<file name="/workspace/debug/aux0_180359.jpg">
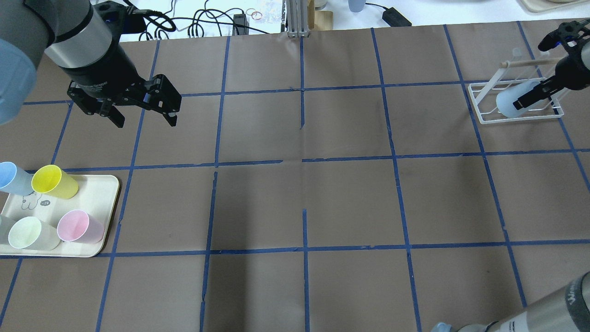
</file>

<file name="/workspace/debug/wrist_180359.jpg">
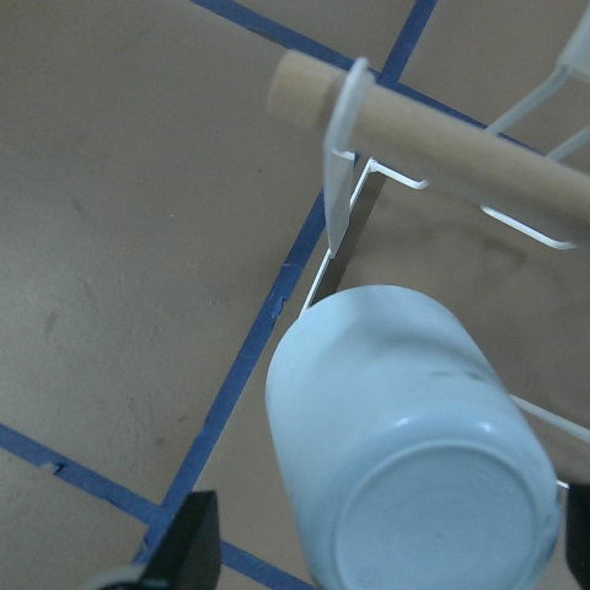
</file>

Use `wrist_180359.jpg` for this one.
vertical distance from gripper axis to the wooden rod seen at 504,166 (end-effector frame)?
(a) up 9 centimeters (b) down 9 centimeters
(a)
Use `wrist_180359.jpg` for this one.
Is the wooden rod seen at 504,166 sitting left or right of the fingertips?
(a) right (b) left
(a)
